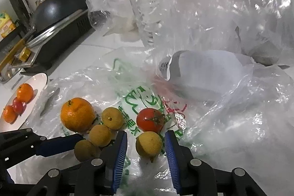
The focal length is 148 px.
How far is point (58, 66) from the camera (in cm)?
34.5
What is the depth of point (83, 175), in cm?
6.5
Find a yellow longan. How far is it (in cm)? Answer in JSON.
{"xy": [148, 142], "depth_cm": 12.7}
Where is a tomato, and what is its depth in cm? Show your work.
Pixel: (149, 119)
Opposite edges: (136, 118), (164, 121)
Size in pixels = √((164 − 136)² + (121 − 118)²) = 28 px
True size ≈ 2.8 cm
Depth = focal length × true size ÷ size in pixels = 148 × 2.8 ÷ 28 = 14.8 cm
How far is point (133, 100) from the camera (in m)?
0.190
